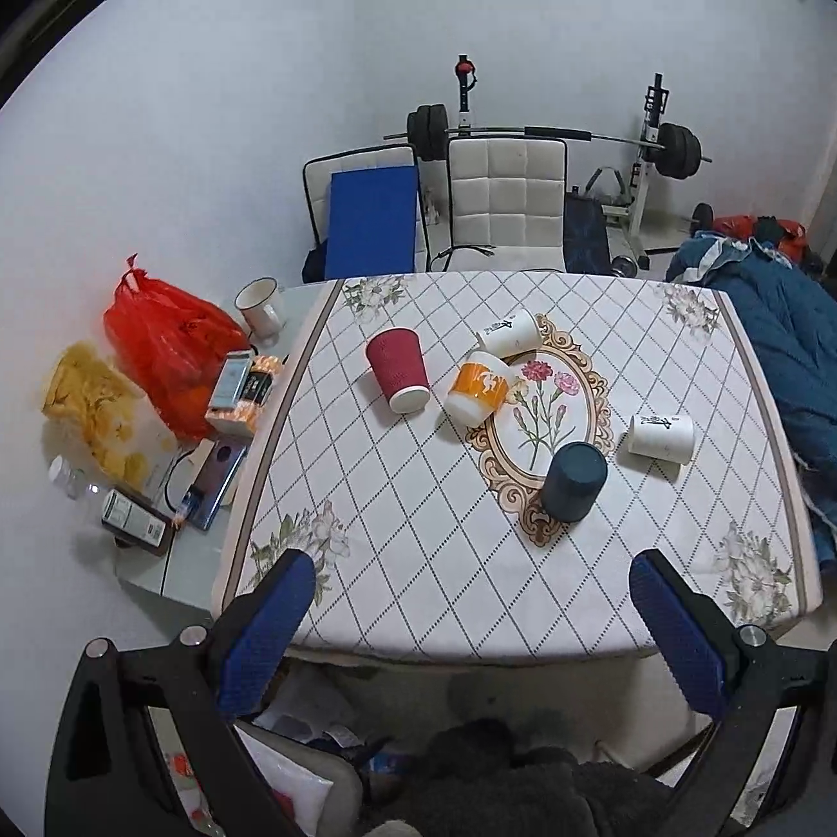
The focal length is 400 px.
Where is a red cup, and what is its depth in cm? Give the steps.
Location: (394, 349)
Opposite edges: (388, 329), (407, 413)
Span in pixels = sqrt((407 - 388)^2 + (413 - 329)^2) = 86 px
True span: about 12.9 cm
Distance from the camera = focal length * true span / span in pixels = 400 * 12.9 / 86 = 60.0 cm
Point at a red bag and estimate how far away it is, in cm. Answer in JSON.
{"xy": [172, 341], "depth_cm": 51.4}
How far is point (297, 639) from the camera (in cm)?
43.3
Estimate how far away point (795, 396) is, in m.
1.000
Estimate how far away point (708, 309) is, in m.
0.700
